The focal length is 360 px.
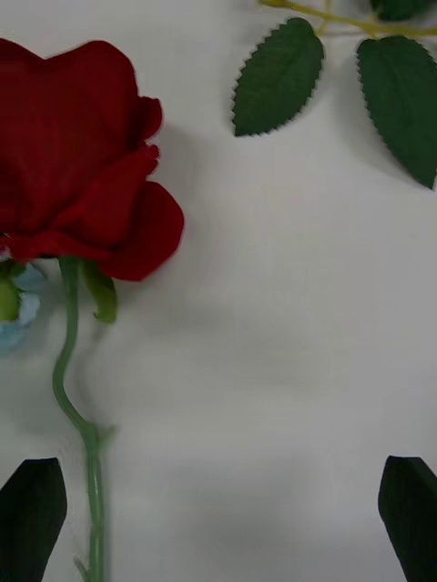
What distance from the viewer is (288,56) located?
5.19 inches

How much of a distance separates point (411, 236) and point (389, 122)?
0.043m

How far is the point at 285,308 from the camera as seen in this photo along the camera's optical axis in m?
0.142

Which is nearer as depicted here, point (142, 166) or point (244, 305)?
point (142, 166)

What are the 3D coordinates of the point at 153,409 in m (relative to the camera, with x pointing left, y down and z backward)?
(0.025, 0.049, -0.149)

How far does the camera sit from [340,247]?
13.9 centimetres

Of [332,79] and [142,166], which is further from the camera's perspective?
[332,79]

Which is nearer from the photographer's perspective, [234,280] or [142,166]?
[142,166]

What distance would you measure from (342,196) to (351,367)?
0.067m

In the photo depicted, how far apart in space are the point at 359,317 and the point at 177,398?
0.080 metres

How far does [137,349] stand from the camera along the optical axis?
0.150 meters

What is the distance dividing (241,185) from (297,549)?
0.483 ft

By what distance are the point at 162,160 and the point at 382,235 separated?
94 mm

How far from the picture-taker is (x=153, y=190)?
142 millimetres

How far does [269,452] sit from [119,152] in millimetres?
123

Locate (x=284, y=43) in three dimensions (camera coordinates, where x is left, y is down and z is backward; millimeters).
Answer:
(-26, -92, -130)

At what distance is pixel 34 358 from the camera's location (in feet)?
0.516

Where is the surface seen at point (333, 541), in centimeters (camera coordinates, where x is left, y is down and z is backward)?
(-4.7, 9.7, -13.8)

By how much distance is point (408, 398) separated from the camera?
13.5cm

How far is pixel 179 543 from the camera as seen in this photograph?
147 millimetres

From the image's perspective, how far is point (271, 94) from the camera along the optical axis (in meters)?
0.137
